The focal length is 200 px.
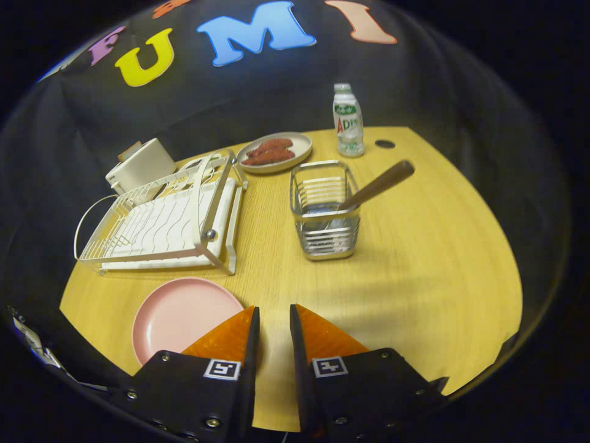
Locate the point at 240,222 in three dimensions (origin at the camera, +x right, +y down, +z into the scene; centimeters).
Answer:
(-9.4, 0.1, 34.1)

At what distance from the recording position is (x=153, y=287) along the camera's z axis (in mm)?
260

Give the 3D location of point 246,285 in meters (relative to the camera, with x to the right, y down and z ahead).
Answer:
(-0.061, 0.094, 0.242)

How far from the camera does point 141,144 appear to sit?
0.497 m

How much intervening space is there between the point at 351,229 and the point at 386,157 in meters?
0.307

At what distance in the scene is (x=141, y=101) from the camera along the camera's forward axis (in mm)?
482

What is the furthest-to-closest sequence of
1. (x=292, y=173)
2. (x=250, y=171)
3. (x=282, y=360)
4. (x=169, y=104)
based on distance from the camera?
(x=169, y=104) → (x=250, y=171) → (x=292, y=173) → (x=282, y=360)

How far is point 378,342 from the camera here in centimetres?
15.6

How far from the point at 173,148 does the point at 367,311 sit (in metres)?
0.903

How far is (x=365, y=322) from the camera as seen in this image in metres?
0.178

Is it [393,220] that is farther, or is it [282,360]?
[393,220]

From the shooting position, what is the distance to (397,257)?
229mm

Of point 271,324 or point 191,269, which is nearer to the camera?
point 271,324

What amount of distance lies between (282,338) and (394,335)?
0.391 feet

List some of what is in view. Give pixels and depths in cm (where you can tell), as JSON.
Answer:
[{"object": "spoon", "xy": [375, 183], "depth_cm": 14.3}, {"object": "wire basket", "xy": [324, 212]}, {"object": "pink plate", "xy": [179, 314], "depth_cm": 21.1}, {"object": "white wire dish rack", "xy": [165, 221]}, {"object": "small white bottle", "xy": [348, 120], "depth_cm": 36.2}, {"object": "white toaster", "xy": [142, 162], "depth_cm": 45.6}]

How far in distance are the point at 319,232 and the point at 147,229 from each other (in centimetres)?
40.6

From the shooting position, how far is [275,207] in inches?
13.91

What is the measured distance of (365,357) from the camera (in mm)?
65
